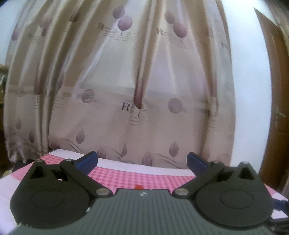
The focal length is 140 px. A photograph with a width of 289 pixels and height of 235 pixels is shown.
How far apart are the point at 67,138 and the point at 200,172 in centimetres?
75.8

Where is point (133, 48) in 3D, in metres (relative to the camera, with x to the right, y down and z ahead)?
(-0.055, -0.382, 0.637)

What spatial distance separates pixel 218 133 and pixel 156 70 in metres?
0.471

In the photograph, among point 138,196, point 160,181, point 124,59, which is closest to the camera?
point 138,196

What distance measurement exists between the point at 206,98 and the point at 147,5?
2.227 ft

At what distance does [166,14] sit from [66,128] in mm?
882

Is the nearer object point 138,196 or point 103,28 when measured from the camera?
point 138,196

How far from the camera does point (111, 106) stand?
67.5cm

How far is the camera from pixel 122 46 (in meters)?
0.635

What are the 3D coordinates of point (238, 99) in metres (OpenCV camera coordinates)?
(0.582, -0.133, 0.671)

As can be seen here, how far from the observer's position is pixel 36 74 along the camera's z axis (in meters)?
0.557

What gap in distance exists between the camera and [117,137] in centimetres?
68.4

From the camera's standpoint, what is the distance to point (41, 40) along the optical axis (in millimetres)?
560

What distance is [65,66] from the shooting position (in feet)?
1.892

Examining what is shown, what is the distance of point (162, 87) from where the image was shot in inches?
25.93

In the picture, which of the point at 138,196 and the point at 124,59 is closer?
the point at 138,196

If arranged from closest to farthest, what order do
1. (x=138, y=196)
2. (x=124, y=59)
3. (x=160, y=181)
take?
(x=138, y=196) < (x=160, y=181) < (x=124, y=59)

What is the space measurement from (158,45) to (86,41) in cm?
39.1

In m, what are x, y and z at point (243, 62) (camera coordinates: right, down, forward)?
(0.673, -0.394, 0.656)

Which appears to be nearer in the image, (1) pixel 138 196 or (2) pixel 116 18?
(1) pixel 138 196

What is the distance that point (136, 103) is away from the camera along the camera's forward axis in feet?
2.091

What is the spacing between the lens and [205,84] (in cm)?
66.0

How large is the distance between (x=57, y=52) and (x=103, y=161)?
2.166 ft
